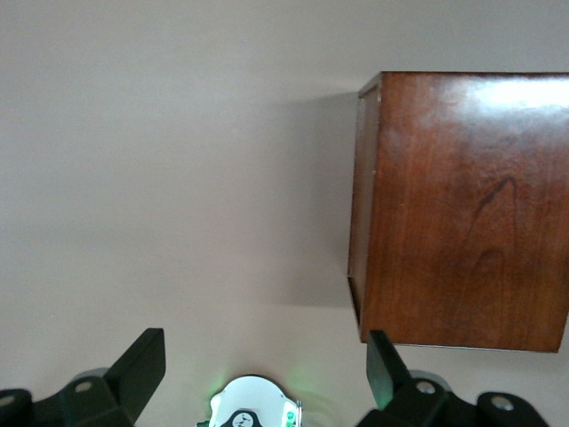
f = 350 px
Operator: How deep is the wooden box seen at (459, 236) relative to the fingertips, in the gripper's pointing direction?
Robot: Around 0.258 meters
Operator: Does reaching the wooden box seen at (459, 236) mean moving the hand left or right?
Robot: Right
